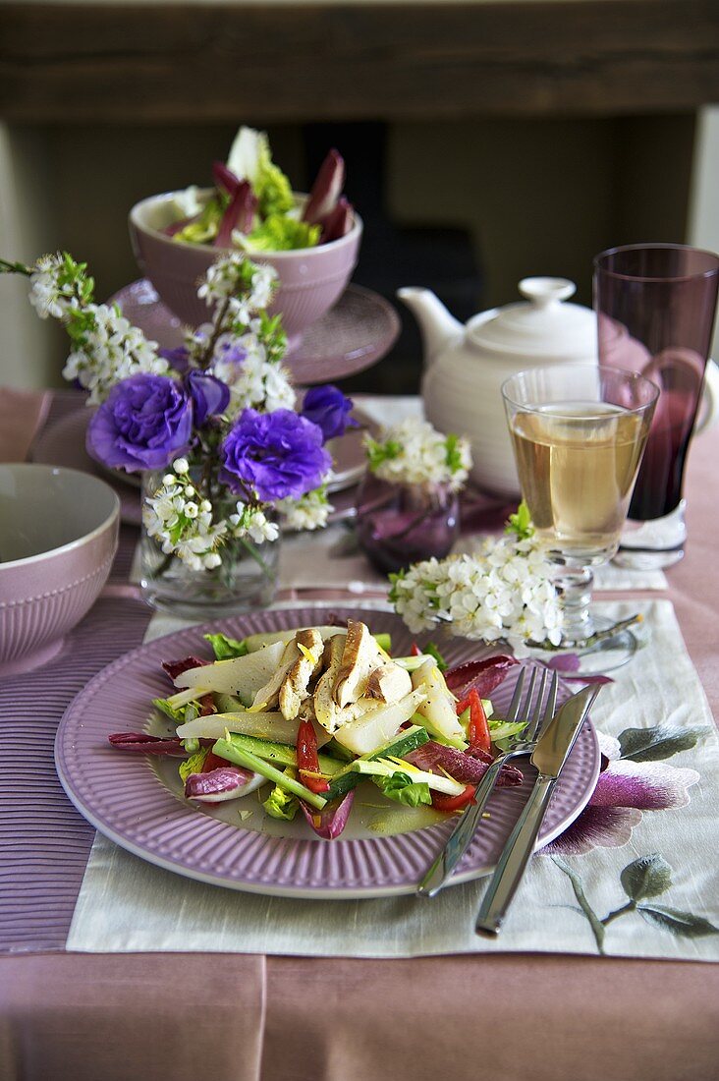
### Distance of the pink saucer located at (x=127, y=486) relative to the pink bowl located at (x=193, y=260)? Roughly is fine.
approx 15cm

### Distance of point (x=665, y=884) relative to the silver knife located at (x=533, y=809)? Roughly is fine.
approx 7cm

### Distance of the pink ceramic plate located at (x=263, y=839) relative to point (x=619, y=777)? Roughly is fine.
approx 18cm

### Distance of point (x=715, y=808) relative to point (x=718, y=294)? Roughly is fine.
approx 35cm

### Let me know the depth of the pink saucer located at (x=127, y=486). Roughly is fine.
It's about 112cm away.

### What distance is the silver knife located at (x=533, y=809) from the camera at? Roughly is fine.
Its depth is about 79cm.

